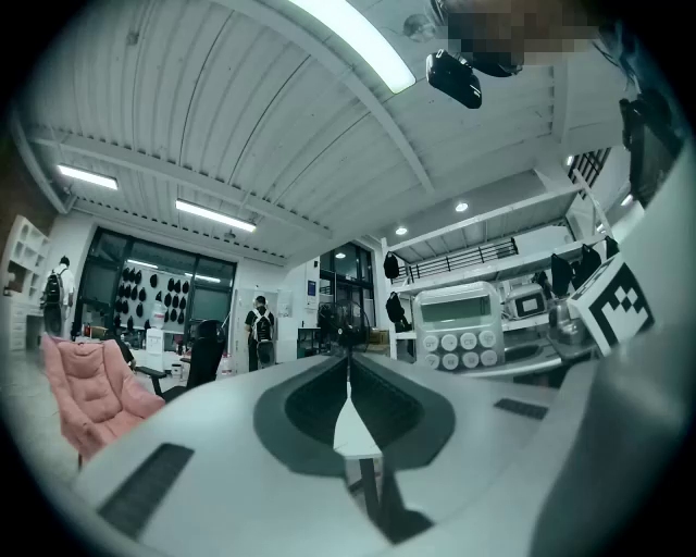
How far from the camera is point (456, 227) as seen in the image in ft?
4.037

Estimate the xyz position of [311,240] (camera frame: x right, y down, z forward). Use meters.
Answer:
(-0.799, -0.778, 3.506)

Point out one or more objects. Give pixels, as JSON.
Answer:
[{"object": "calculator", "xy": [461, 321]}]

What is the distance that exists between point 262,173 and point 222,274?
282.3cm

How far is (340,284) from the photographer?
6291 mm

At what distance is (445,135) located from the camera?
1.281 meters

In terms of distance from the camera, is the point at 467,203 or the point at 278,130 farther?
the point at 467,203

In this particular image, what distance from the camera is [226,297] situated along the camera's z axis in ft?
10.899

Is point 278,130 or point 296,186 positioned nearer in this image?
point 278,130

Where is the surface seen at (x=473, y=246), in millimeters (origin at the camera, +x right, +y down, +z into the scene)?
(1446, -345, 1603)

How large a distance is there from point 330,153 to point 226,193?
1442 millimetres

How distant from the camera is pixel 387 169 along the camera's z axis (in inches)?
71.38

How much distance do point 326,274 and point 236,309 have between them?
344.7 cm

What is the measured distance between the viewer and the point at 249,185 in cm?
187.8

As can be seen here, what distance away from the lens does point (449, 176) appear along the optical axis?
5.914 ft

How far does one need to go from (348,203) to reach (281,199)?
3.388 feet

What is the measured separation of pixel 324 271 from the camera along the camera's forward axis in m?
5.859

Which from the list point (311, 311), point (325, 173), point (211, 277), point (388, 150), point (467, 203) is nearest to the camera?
point (388, 150)
